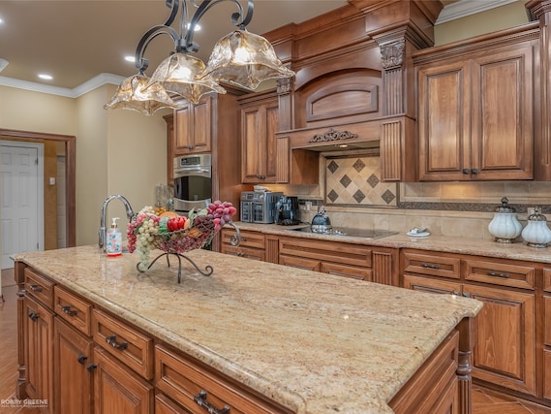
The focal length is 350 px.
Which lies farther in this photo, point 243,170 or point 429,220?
point 243,170

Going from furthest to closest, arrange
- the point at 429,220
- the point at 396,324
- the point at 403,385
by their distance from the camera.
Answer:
the point at 429,220, the point at 396,324, the point at 403,385

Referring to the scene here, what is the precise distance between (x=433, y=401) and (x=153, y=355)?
85cm

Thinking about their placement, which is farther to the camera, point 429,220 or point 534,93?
point 429,220

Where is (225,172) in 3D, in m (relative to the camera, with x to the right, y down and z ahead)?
(-0.57, -0.40, 3.98)

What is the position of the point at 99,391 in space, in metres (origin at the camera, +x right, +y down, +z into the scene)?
(-0.70, 0.73, 1.40)

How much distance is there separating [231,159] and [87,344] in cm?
284

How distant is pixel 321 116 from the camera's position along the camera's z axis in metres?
3.35

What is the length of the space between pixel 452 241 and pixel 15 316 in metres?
4.35

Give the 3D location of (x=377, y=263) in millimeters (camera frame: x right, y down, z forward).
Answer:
(782, 431, 2646)

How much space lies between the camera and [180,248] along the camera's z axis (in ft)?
5.06

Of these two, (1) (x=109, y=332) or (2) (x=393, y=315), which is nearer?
(2) (x=393, y=315)

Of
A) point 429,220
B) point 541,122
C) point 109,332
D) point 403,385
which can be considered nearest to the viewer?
point 403,385

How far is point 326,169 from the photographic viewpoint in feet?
12.3

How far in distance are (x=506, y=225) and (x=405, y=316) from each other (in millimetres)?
1842

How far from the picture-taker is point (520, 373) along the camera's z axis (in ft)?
6.90

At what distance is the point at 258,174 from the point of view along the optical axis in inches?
155

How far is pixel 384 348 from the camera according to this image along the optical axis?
0.88 m

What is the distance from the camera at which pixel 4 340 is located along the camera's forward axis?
320 cm

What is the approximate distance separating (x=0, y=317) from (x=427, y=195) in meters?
4.49

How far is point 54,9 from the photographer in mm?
3099

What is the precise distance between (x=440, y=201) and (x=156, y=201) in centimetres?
396

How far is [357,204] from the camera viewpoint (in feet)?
11.5
